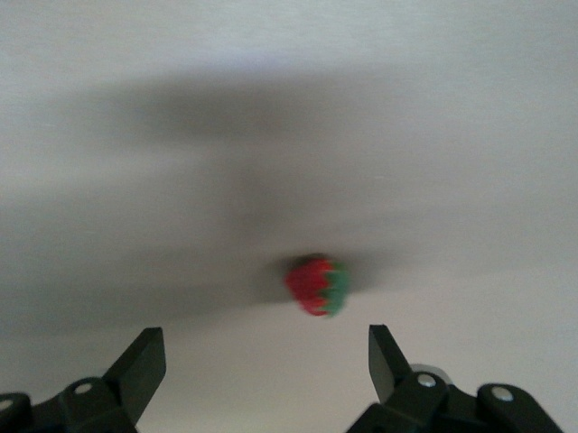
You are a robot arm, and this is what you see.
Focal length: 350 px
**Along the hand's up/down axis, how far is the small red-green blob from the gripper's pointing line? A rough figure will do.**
Up: 2 centimetres

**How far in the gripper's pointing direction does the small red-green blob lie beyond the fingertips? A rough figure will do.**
Roughly 3 centimetres

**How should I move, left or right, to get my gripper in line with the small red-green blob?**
Right

